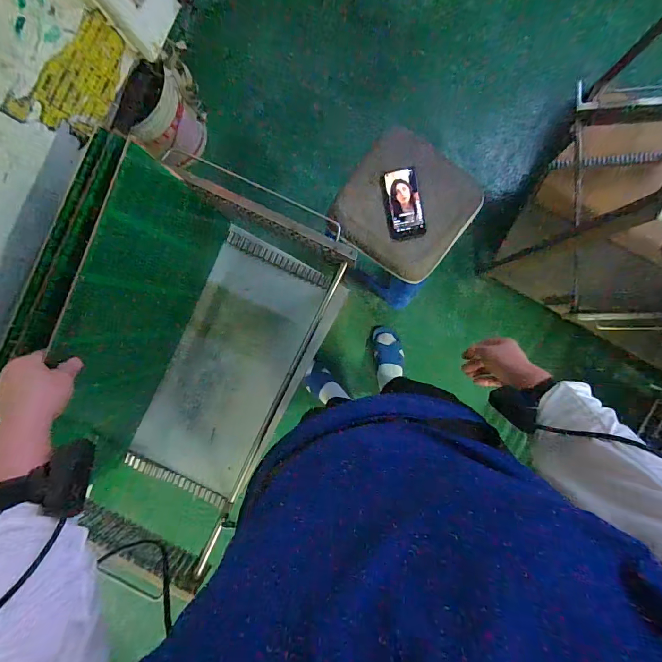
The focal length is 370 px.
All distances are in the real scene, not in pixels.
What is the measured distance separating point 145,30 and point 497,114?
4.062ft

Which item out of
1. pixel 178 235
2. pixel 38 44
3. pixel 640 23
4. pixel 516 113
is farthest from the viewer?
pixel 516 113

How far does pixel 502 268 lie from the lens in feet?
4.249

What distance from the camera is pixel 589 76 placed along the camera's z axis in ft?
3.897

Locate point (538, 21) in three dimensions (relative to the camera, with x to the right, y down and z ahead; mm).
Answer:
(664, -987, 1189)

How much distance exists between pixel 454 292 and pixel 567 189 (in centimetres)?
44.8

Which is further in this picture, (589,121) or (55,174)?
(589,121)

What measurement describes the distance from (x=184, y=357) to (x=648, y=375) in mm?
1467

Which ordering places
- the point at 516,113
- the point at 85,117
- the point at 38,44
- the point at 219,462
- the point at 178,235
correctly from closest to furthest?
the point at 38,44 < the point at 85,117 < the point at 178,235 < the point at 219,462 < the point at 516,113

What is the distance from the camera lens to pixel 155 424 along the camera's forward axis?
872 mm

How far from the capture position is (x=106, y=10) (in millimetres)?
470

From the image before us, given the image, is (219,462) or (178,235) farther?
(219,462)

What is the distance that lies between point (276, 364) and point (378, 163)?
1.767 ft

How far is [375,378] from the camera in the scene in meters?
1.330

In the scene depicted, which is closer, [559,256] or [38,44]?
[38,44]

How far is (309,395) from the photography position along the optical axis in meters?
1.316

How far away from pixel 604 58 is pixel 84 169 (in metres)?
1.478

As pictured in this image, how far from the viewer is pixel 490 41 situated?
125.6cm

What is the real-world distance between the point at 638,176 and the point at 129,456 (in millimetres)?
1738

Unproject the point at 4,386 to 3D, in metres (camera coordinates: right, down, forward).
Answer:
(-0.389, 0.067, 0.445)

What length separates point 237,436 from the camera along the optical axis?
0.891 metres

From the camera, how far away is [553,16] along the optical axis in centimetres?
116.8

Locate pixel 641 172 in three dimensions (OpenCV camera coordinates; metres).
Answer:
(1.029, -0.527, 1.234)
